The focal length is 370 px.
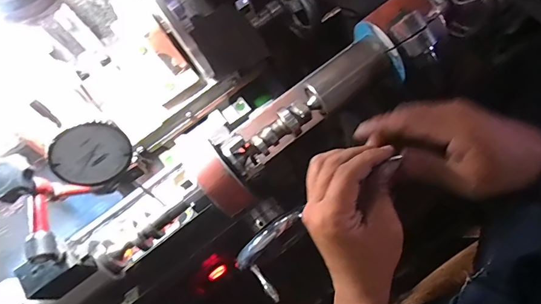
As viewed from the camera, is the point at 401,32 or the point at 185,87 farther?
the point at 185,87

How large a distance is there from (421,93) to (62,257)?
0.788 metres

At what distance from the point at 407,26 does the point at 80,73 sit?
46.0 cm

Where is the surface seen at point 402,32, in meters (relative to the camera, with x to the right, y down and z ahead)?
(0.127, -0.113, 0.346)

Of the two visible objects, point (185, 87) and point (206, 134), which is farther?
point (206, 134)

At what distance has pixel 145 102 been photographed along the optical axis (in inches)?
20.77

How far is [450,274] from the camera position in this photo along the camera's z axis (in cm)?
54.2

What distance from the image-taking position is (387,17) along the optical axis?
362 mm

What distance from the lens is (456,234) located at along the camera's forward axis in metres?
0.640

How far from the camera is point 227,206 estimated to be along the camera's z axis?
0.357 meters

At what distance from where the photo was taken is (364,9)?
137.8 centimetres

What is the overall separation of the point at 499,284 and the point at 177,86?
47.1 centimetres

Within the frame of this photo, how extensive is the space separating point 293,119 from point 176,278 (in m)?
0.513

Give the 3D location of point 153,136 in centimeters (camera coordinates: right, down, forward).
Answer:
(-15.6, -2.0, 53.4)

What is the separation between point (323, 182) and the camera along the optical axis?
30.7cm

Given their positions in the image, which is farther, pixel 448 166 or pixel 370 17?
pixel 370 17

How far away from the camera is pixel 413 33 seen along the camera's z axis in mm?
337

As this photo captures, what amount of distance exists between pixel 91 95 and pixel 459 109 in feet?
1.563

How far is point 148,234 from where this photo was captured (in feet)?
1.217

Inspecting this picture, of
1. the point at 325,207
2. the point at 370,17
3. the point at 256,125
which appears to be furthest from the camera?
the point at 256,125

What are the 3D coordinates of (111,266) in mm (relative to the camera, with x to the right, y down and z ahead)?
(-147, 109, 369)

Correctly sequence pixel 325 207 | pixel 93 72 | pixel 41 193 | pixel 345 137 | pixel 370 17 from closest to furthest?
pixel 325 207, pixel 41 193, pixel 370 17, pixel 93 72, pixel 345 137

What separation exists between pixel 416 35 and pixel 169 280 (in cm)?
63.5
